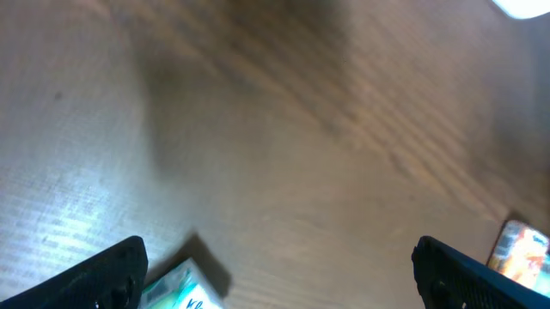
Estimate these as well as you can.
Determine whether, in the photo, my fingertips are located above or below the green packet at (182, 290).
Above.
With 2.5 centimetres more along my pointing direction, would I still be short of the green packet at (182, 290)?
Yep.
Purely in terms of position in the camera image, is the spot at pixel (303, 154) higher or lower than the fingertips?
Higher.
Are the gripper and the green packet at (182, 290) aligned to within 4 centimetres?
Nope.
